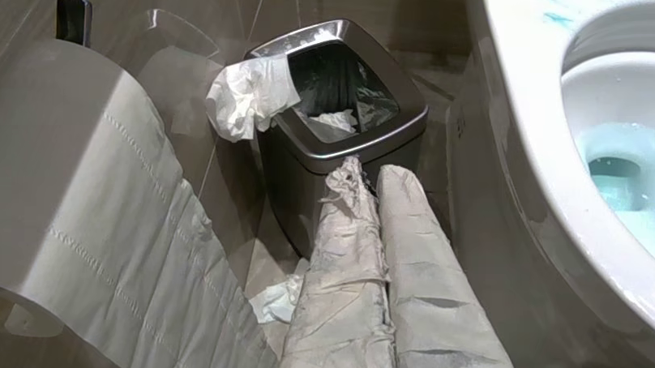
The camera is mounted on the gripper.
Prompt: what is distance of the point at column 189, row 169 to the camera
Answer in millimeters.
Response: 552 mm

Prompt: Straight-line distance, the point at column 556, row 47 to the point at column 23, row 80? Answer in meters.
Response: 0.465 m

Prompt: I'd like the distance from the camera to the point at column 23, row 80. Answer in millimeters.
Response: 203 mm

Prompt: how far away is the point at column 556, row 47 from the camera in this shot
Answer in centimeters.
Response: 51.4 cm

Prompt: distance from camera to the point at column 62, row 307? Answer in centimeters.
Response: 18.5 cm

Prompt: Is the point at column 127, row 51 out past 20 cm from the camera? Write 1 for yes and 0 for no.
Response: 1

